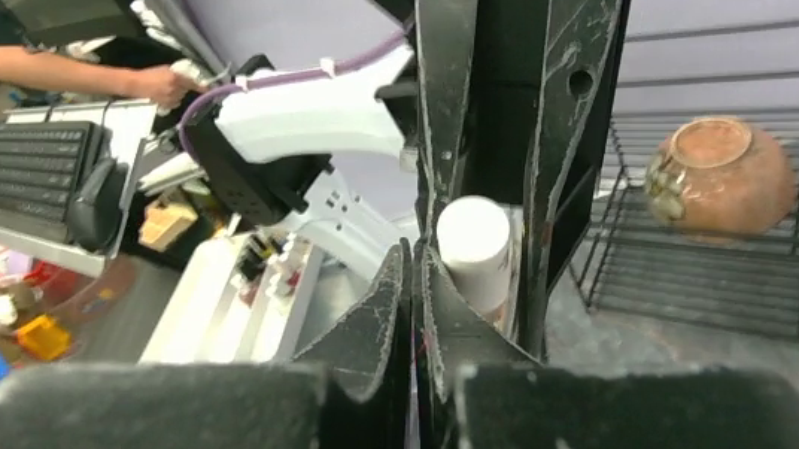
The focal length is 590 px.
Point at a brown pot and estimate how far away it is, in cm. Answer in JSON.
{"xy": [719, 176], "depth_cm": 49.8}
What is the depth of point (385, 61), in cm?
37.4
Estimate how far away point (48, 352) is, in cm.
242.9
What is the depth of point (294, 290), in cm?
88.3
